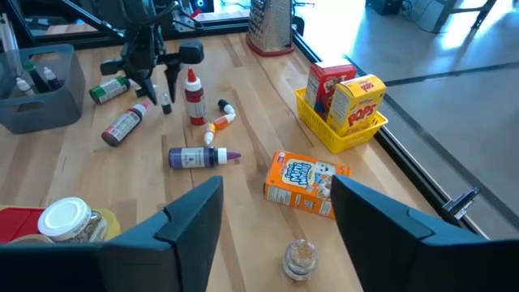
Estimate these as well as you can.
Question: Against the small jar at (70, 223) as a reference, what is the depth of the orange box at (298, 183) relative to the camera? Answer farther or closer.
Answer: farther

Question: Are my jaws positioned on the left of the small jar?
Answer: no

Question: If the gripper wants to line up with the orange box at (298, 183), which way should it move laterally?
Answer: right

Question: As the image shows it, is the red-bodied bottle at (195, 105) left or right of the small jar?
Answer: right

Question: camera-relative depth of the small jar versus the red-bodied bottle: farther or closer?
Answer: closer

